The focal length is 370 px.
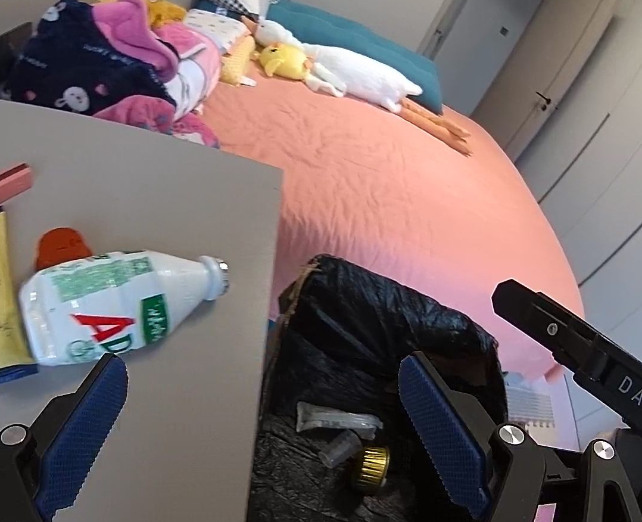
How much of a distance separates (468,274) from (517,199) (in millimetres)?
810

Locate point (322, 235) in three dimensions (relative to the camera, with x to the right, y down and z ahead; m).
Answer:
(0.004, -0.059, 0.859)

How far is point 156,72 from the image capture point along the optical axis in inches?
18.16

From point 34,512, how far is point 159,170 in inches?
13.03

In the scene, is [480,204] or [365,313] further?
[480,204]

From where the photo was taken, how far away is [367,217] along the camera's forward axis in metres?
0.937

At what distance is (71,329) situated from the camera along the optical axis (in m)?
0.168

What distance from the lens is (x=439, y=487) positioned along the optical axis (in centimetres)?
47.0

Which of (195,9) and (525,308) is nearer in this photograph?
(525,308)

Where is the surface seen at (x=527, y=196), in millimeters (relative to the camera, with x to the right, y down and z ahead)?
(1060, -321, 1638)

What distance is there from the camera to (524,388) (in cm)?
149.4

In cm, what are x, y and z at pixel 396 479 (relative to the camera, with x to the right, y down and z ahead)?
(13.6, 34.9, 51.3)

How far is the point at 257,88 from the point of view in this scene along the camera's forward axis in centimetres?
115.2

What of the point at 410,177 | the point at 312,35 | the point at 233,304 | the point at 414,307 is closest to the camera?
the point at 233,304

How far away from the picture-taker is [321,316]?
528mm

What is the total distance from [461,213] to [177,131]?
0.924 metres

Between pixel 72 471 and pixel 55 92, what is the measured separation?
21.21 inches

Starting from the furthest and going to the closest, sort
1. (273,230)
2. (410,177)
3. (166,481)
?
(410,177), (273,230), (166,481)

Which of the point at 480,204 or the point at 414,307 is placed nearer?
the point at 414,307

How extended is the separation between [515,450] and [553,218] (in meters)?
2.612

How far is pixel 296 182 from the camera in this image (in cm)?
89.5

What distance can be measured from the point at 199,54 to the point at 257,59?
67.7 centimetres

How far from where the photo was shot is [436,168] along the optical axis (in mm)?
1325
